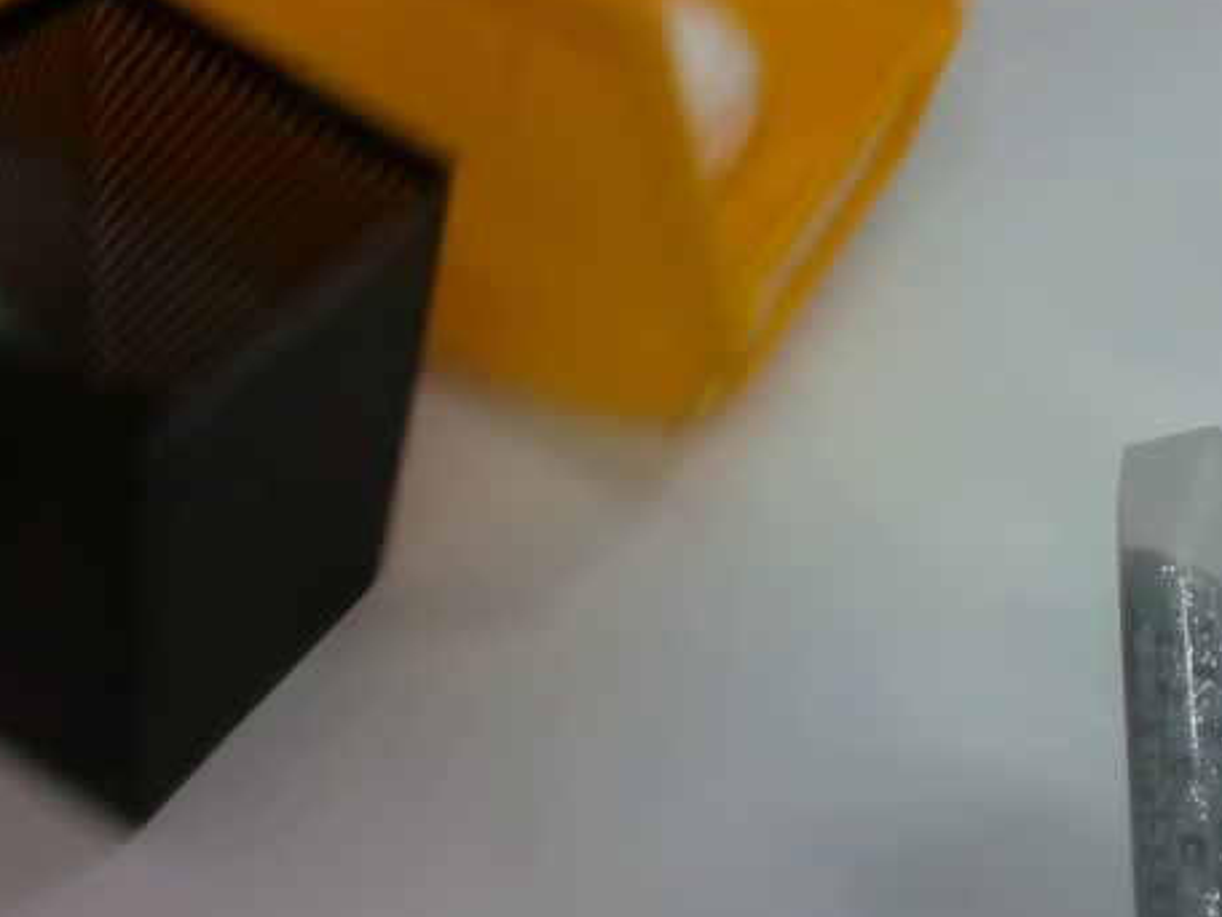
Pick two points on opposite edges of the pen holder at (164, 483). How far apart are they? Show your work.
Real span: about 12.7 cm
Opposite edges: (213, 30), (213, 749)
Span in pixels = 749 - 30 = 719 px
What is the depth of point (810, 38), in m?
0.421
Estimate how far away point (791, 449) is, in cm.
39.6
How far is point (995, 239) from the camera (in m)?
0.470
